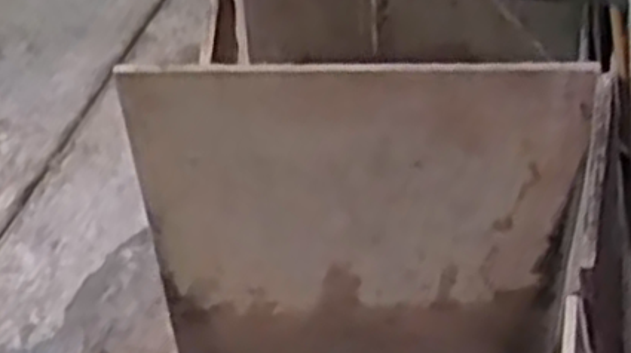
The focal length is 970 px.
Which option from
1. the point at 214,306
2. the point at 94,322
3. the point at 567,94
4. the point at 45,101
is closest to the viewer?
the point at 567,94

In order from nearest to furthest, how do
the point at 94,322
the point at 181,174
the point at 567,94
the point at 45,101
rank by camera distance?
1. the point at 567,94
2. the point at 181,174
3. the point at 94,322
4. the point at 45,101

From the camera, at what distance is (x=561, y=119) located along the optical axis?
1109 millimetres

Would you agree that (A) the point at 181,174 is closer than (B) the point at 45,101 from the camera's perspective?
Yes

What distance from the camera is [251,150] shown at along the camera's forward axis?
118.3cm

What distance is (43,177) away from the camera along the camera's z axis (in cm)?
190.2

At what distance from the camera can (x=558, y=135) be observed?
1.126 metres

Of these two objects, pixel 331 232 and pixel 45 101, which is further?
pixel 45 101

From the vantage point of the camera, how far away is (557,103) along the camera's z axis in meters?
1.095

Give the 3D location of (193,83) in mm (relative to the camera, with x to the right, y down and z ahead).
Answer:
(-137, -104, 1107)

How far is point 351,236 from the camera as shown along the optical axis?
49.92 inches

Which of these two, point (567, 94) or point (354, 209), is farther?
point (354, 209)

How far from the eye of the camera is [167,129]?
3.841ft

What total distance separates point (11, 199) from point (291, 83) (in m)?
0.968

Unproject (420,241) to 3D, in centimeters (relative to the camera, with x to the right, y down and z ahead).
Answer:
(13.7, 8.4, 125.7)

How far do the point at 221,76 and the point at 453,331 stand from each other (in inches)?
20.72

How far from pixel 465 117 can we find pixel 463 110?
0.012m

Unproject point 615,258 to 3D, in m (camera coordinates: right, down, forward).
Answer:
(0.348, 0.095, 1.112)

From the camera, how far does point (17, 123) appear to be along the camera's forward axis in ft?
6.583

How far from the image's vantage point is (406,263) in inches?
50.63

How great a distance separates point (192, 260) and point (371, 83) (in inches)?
15.77

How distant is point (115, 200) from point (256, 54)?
426mm

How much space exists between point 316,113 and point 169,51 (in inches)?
47.76
